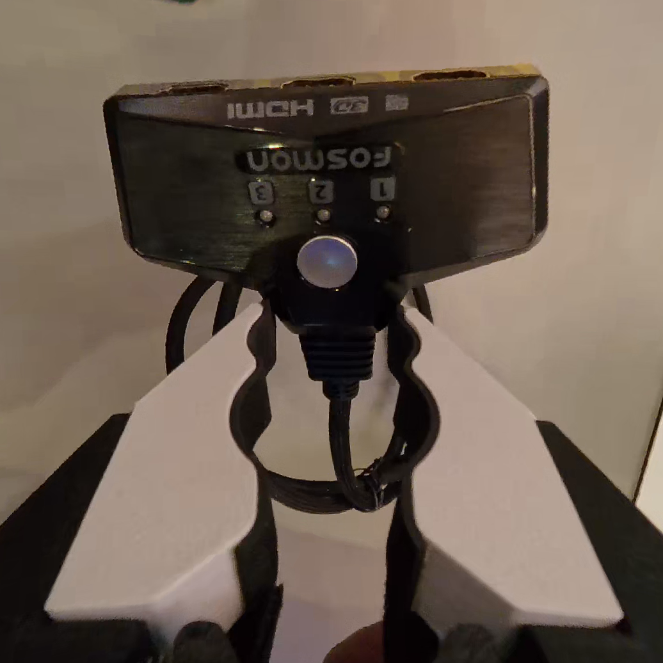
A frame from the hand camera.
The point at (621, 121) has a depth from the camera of 11.9 inches.
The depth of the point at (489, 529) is 2.8 inches.
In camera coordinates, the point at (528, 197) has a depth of 4.6 inches.
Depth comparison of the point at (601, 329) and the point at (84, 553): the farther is the point at (601, 329).
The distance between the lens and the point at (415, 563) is 2.7 inches.
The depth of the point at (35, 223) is 9.6 inches.
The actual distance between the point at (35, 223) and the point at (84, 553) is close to 8.6 inches.
